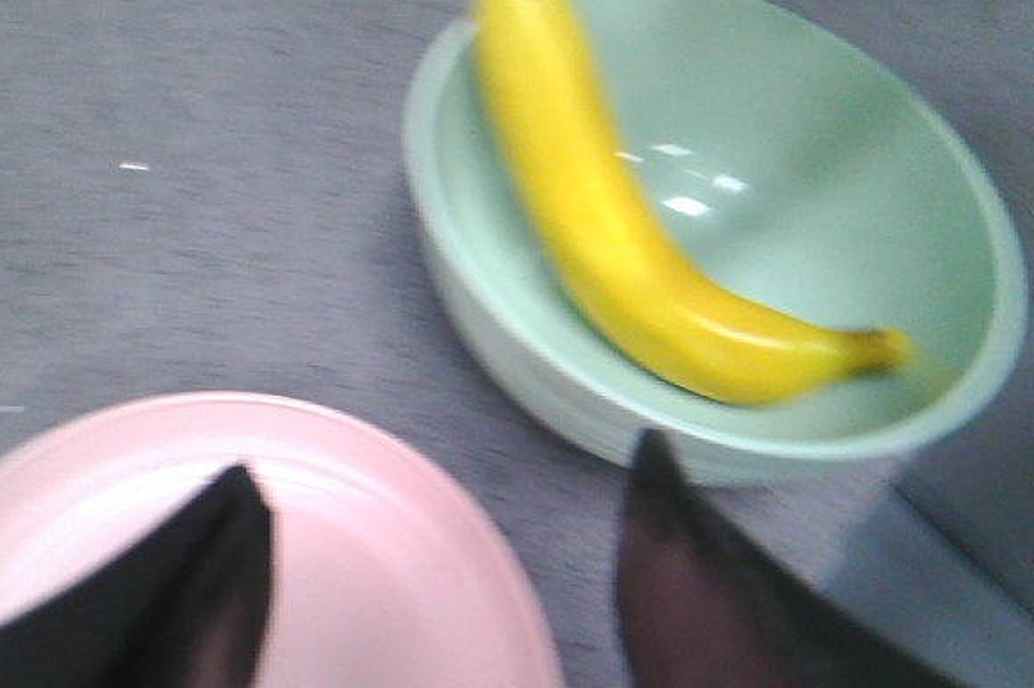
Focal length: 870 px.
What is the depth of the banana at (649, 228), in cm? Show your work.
True size: about 16.5 cm
Opposite edges: (472, 45), (808, 392)
Apparent size = sqrt((808 - 472)^2 + (392 - 45)^2) = 483 px
Depth = focal length * true size / apparent size = 870 * 16.5 / 483 = 29.7 cm
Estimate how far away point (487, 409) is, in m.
0.33
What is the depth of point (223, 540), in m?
0.10
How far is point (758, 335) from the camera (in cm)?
30.2
